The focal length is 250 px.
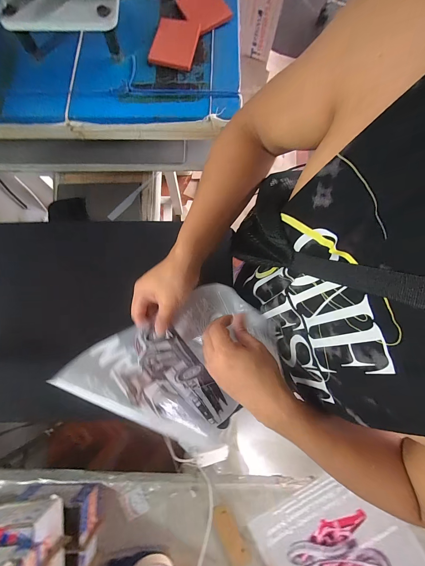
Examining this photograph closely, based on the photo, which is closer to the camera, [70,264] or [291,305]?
[291,305]

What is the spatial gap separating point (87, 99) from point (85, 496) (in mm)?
781

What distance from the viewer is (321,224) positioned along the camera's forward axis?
228 millimetres

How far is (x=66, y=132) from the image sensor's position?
18.97 inches

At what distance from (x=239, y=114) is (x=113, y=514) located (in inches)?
33.73

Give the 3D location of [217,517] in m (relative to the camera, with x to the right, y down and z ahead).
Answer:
(0.012, 0.525, 0.533)

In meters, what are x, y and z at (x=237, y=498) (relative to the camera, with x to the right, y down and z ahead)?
(0.056, 0.495, 0.551)

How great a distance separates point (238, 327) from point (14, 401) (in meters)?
0.57

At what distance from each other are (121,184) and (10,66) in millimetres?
279

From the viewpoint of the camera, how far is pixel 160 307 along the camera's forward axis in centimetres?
34.6

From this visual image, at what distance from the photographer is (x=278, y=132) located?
300mm

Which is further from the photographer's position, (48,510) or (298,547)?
(298,547)

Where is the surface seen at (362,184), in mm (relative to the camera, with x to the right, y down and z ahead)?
(111, -73, 192)

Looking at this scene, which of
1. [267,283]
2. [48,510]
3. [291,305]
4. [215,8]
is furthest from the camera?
[215,8]

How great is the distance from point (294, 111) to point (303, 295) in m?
0.20

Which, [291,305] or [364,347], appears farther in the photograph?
[291,305]

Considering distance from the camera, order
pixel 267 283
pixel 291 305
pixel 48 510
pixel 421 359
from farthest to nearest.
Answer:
1. pixel 48 510
2. pixel 267 283
3. pixel 291 305
4. pixel 421 359

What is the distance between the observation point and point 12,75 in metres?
0.47

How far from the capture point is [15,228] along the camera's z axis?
534mm

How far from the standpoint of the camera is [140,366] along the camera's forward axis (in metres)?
0.39

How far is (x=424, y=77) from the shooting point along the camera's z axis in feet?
0.54

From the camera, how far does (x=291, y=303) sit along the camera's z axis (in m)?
0.29

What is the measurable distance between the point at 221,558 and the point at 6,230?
0.86 m
